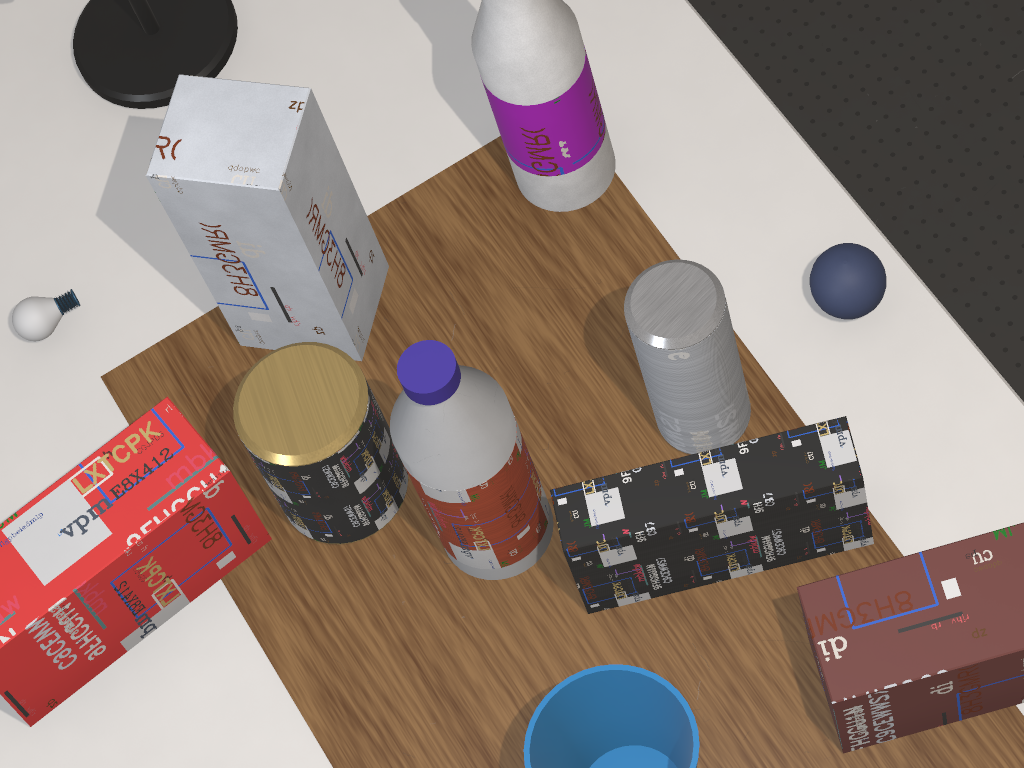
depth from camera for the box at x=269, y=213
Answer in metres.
1.50m.
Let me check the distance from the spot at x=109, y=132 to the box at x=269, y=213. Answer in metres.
0.28m.
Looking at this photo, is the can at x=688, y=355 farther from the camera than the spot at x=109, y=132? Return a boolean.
False
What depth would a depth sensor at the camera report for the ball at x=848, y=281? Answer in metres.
1.57m.
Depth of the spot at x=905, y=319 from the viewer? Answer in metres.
1.59m.
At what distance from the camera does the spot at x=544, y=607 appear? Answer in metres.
1.55m.
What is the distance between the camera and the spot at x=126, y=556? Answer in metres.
1.51m.
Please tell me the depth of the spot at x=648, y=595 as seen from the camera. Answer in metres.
1.54m.
